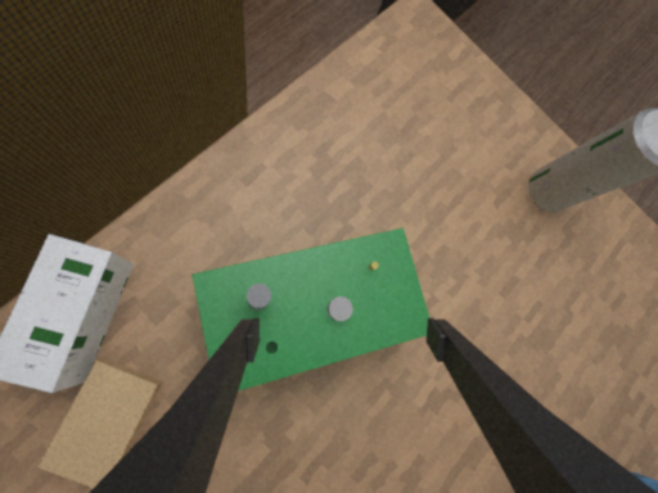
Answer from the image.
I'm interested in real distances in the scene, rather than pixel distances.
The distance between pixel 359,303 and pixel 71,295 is 0.211 metres.
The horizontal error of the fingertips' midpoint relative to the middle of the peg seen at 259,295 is 0.038 metres.
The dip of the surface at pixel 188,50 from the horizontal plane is 90°.
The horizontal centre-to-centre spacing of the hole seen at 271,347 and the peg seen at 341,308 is 0.057 metres.
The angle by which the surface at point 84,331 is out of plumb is 1°.
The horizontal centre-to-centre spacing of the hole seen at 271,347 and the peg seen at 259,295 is 0.036 metres.
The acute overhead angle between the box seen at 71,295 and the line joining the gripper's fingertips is 75°.
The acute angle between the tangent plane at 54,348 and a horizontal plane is 0°.
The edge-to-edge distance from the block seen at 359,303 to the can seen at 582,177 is 0.190 metres.
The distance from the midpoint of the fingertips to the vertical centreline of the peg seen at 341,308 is 0.032 metres.
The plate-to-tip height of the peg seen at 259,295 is 0.046 metres.
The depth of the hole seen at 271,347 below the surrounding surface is 0.013 metres.
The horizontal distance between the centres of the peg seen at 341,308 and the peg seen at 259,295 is 0.061 metres.
